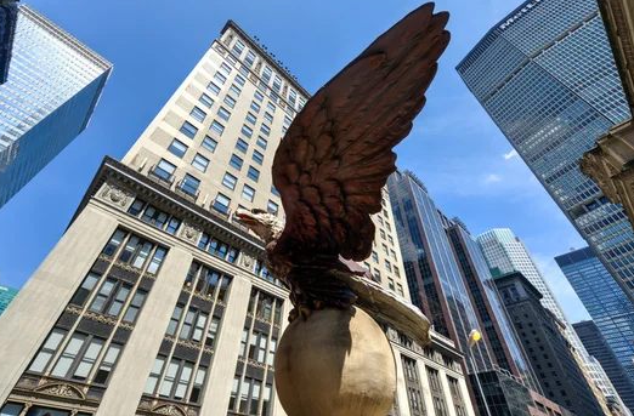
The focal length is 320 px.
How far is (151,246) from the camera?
71.5 ft

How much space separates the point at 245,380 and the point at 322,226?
21.5m

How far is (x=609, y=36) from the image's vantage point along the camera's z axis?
1304 centimetres

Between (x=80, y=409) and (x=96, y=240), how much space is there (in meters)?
8.98

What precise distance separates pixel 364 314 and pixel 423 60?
312 cm

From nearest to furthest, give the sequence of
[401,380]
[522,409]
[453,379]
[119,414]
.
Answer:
[119,414] → [401,380] → [453,379] → [522,409]

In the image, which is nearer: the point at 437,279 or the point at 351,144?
the point at 351,144

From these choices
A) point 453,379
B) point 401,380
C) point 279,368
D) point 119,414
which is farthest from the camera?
point 453,379

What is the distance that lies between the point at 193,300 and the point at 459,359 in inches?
1546

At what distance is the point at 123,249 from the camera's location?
20.2 meters

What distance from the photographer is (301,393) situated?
3.34 meters

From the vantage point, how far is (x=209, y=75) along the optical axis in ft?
119

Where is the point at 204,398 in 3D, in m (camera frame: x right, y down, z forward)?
(-6.86, 11.56, 18.87)

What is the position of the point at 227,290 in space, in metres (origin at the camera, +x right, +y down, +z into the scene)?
(-7.01, 6.41, 24.34)

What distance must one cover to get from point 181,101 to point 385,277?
3131 centimetres

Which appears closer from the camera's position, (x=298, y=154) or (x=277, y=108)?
(x=298, y=154)

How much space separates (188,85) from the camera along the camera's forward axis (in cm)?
3317

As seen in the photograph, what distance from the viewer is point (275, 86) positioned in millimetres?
48094

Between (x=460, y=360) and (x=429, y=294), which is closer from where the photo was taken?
(x=460, y=360)

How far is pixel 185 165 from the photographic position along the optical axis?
27376 millimetres

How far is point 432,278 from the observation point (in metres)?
73.8

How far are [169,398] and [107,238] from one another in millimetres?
10349

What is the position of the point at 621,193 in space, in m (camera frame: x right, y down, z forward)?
(15.56, -0.77, 16.74)
